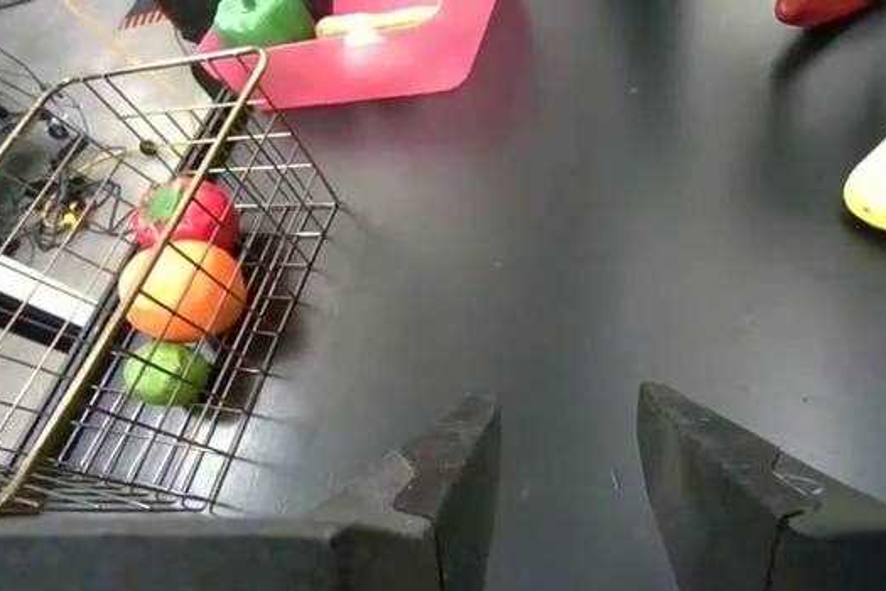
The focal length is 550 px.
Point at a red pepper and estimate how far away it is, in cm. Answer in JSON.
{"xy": [157, 210], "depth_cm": 39.1}
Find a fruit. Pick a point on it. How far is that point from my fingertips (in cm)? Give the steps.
Where the fingertips would meet: pixel (571, 404), depth ≈ 11.0 cm
Fruit: pixel (166, 370), depth ≈ 31.7 cm
Forward = object depth - fingertip depth = 31.7 - 11.0 = 20.7 cm
Right of the fingertips ≈ -21.8 cm
Down from the fingertips ≈ 1.7 cm
Total distance = √(forward² + right² + down²) = √(20.7² + (-21.8)² + 1.7²) = 30.1 cm
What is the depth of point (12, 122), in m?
2.704
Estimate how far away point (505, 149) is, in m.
0.400
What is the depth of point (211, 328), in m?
0.361
